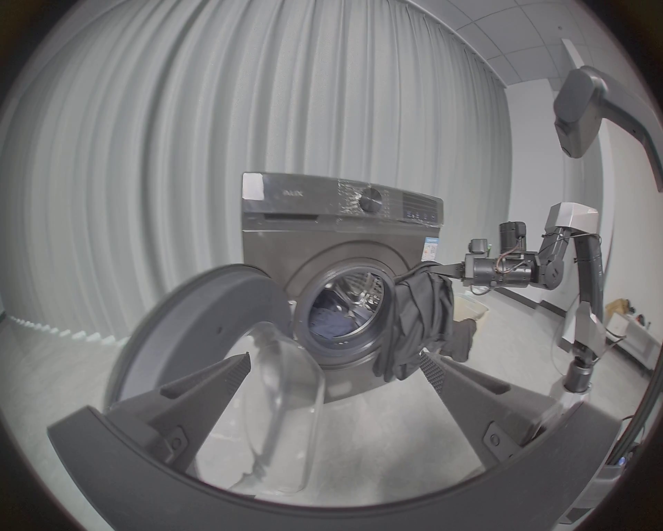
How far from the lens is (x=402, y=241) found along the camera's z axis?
49.3 centimetres

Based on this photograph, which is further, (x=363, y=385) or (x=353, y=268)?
(x=363, y=385)

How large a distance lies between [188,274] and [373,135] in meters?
1.309

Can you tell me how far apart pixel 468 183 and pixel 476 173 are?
18.0 centimetres

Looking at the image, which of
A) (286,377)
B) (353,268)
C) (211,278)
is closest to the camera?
(211,278)

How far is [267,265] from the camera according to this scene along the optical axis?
39.7 centimetres

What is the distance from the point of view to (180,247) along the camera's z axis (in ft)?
2.396

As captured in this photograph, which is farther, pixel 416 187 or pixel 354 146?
pixel 416 187

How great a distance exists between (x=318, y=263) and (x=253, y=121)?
0.774 metres

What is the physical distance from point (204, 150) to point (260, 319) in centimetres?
86.3

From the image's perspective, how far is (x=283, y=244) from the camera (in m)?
0.394

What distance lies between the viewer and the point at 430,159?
3.438ft

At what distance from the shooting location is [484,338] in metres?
1.038

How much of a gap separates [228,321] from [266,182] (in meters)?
0.288

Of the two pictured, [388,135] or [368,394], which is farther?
[388,135]

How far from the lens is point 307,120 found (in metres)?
0.790

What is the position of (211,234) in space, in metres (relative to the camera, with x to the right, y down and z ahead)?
(-0.591, -0.147, 0.783)

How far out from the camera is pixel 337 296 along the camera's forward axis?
862 mm

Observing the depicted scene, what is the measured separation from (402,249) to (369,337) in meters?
0.327

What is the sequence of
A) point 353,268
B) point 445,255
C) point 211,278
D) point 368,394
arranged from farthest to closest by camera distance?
point 445,255, point 368,394, point 353,268, point 211,278

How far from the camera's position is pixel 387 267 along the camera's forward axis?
51.9cm

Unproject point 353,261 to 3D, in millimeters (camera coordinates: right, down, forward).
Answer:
(58, -7, 475)

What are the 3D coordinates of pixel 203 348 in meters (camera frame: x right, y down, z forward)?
(-0.115, 0.076, 0.132)
